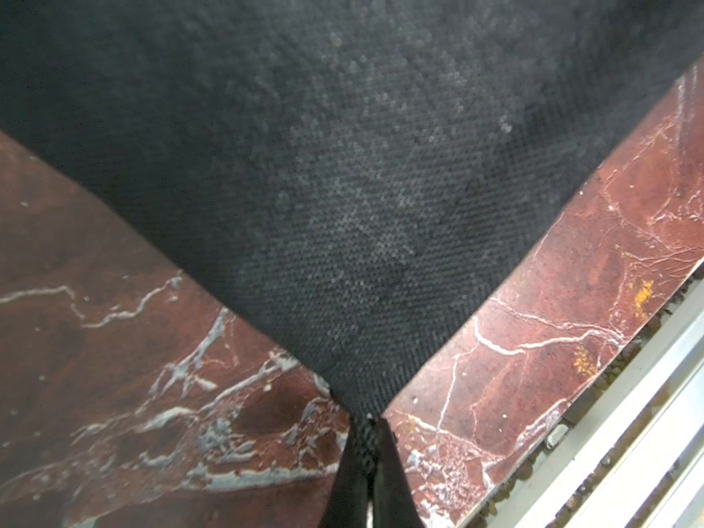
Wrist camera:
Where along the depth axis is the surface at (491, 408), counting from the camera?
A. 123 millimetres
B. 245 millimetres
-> A
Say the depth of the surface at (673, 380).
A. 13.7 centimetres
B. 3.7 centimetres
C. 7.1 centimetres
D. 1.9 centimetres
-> A
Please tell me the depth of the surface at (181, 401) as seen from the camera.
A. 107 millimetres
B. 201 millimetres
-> A
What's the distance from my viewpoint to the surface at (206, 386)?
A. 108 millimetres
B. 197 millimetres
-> A
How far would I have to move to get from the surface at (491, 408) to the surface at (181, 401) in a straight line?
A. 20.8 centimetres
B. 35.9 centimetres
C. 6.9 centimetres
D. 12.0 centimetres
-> D
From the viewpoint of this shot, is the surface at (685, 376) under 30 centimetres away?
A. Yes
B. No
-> A
